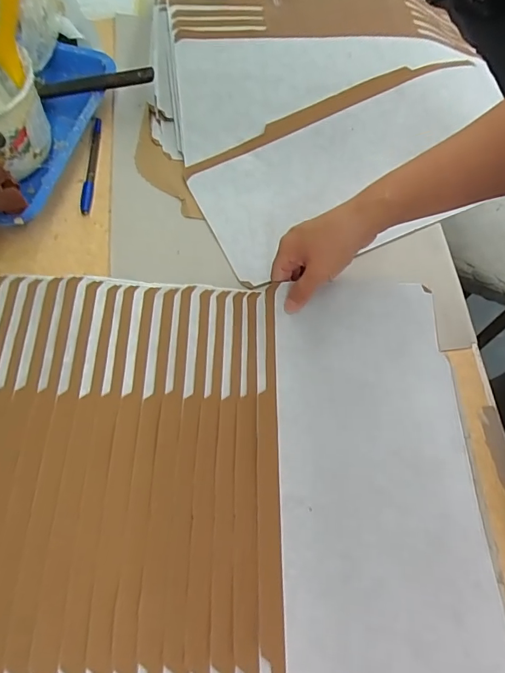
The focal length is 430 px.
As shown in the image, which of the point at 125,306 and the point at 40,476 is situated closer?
the point at 40,476

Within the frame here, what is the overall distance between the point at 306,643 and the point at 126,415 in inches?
8.86

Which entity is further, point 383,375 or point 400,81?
point 400,81

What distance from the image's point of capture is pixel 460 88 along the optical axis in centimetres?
54.3

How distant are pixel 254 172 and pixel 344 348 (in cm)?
23.9

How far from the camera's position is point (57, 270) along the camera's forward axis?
447 millimetres

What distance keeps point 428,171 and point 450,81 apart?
0.295 meters

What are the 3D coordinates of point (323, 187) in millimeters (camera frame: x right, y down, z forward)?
(84, -176, 514)

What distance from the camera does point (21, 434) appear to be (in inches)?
14.49

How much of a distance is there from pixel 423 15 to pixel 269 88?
24.6cm

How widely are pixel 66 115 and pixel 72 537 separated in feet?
1.547

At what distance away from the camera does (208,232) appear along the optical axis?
0.487 metres

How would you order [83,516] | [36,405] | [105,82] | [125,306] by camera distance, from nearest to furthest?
[83,516] → [36,405] → [125,306] → [105,82]

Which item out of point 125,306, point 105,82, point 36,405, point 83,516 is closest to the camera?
point 83,516

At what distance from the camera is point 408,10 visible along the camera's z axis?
1.849ft

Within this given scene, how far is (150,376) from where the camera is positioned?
1.307 ft

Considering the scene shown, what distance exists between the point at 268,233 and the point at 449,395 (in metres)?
0.255

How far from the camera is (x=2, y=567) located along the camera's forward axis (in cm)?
32.5

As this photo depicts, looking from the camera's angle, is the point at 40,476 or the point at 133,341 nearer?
the point at 40,476

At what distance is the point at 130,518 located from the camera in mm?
346

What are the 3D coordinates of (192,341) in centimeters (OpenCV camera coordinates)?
(-5.7, 0.4, 41.5)

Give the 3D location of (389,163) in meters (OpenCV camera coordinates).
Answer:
(0.163, -0.206, 0.518)

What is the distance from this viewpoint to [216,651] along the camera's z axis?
315 millimetres
